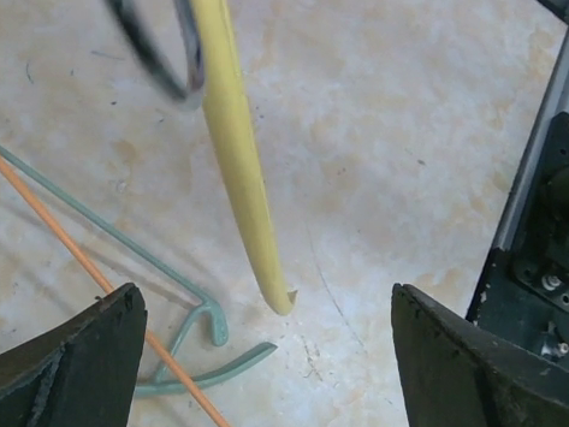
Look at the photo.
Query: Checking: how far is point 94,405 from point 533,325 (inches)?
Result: About 15.6 in.
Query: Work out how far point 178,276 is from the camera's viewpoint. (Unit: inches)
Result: About 12.6 in.
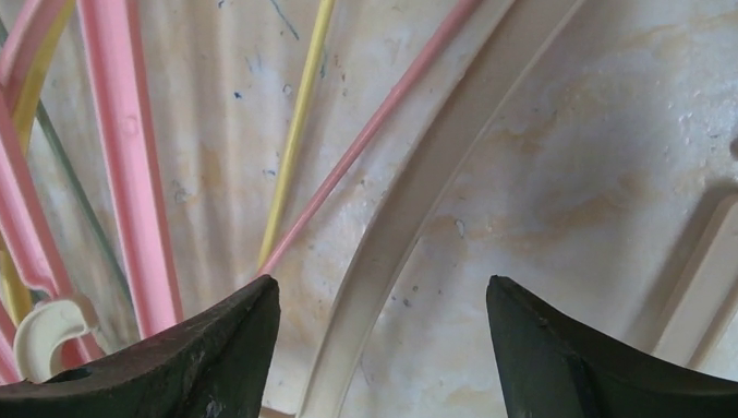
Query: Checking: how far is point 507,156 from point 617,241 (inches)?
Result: About 1.7 in.
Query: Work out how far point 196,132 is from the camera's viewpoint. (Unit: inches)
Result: About 8.5 in.
